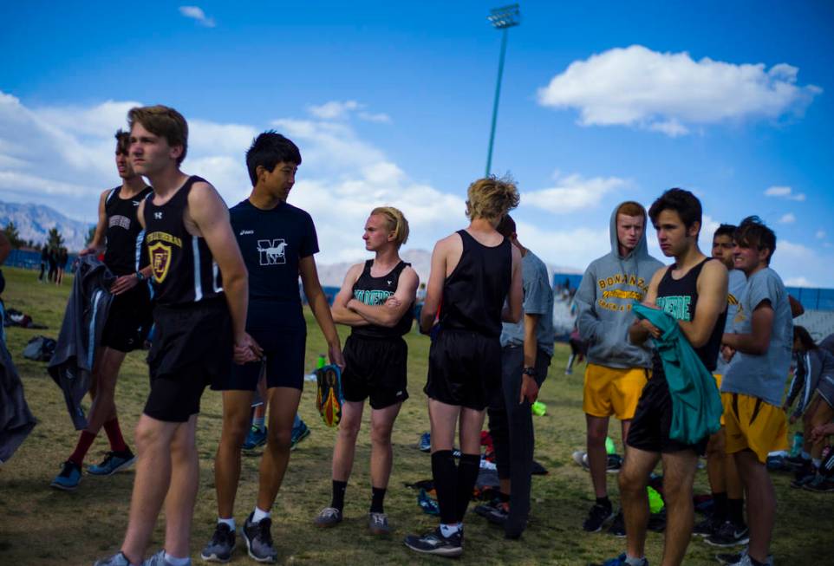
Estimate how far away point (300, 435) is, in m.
6.711
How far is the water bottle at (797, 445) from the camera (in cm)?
798.8
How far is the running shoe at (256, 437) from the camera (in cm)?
628.1
